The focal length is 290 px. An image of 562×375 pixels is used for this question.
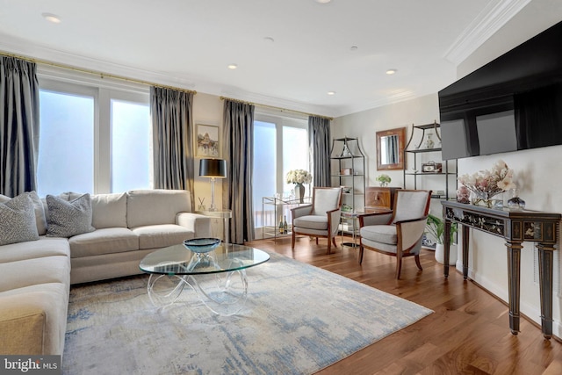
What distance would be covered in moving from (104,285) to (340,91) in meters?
4.32

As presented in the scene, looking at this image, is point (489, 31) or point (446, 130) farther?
point (446, 130)

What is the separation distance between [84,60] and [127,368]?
11.8ft

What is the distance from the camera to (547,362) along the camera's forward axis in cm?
167

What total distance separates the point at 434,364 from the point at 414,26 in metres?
2.89

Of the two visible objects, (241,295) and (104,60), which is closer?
(241,295)

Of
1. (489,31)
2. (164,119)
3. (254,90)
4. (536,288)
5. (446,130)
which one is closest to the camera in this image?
(536,288)

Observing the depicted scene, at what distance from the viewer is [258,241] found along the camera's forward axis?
16.7ft

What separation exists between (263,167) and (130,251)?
2859mm

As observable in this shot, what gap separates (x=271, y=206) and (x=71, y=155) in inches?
125

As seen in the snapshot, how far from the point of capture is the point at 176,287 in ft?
8.66

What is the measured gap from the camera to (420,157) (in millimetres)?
4723

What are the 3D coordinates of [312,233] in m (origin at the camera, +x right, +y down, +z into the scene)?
(0.47, 0.69, 4.36)

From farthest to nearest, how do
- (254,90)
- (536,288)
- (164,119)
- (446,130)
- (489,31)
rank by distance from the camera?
(254,90) → (164,119) → (446,130) → (489,31) → (536,288)

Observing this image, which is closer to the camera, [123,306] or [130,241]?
[123,306]

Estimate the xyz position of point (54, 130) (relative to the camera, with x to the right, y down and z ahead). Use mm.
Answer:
(-2783, -703, 3547)

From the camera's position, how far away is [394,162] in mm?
5051

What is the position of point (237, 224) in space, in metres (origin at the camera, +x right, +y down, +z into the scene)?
(-0.72, 0.61, 4.75)

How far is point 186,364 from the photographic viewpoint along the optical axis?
162 cm

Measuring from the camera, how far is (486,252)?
2.83 metres

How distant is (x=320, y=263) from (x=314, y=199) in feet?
4.87

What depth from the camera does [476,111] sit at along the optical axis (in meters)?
2.78

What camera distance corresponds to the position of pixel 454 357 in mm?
1702
